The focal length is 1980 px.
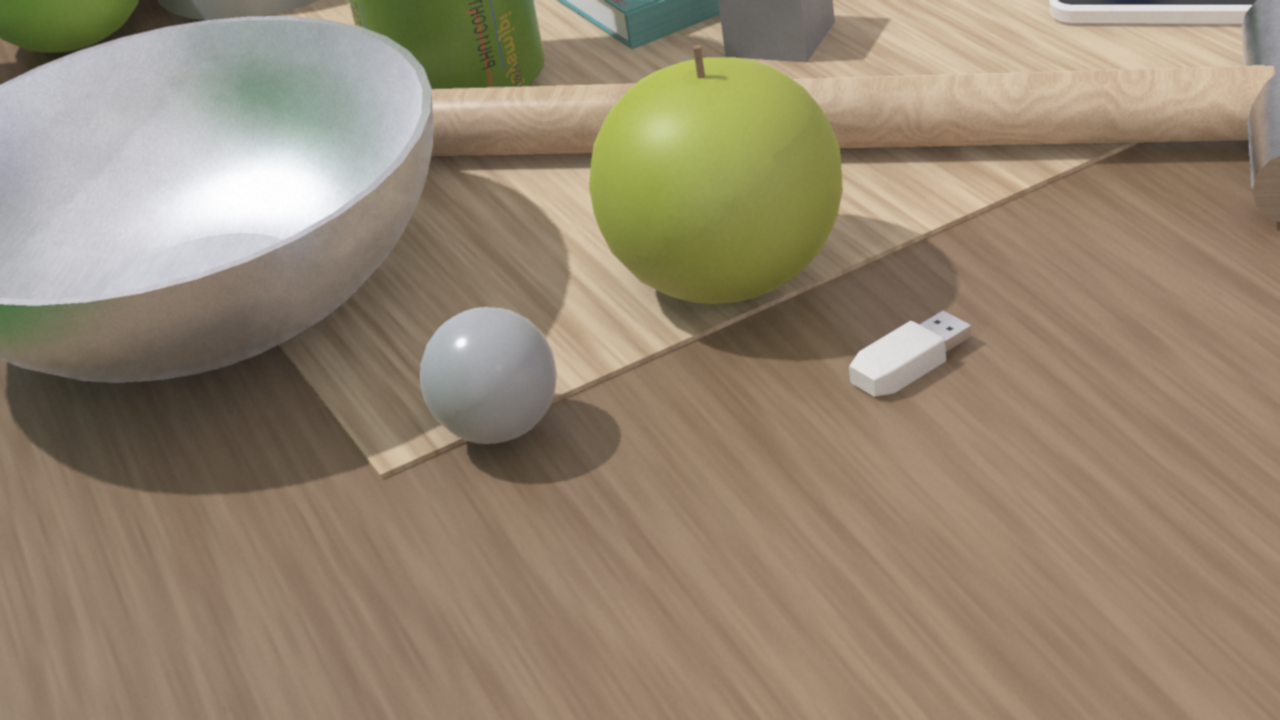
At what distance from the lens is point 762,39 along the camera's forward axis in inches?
29.98

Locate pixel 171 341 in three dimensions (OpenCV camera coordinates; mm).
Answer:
(-139, -5, 588)

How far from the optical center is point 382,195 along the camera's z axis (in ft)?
1.987

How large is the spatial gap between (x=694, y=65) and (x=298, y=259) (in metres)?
0.136

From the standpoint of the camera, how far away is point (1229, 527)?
0.519m

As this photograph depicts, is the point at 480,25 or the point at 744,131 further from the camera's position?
the point at 480,25

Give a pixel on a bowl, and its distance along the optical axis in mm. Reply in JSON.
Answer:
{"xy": [201, 192], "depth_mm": 722}

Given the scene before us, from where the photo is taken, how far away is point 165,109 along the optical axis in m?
0.726

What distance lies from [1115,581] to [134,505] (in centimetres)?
28.8

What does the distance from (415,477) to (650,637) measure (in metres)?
0.105

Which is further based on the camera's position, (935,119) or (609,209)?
(935,119)

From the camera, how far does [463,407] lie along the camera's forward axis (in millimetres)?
568

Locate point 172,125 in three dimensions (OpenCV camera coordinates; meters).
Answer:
(-0.172, -0.086, 0.727)

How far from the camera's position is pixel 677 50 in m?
0.784

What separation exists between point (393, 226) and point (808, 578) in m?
0.185

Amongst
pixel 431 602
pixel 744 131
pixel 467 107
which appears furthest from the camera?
pixel 467 107

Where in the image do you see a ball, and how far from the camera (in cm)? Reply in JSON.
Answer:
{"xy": [488, 375], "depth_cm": 56.5}

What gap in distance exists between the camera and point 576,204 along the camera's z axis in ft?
2.290

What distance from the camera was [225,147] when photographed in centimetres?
72.6
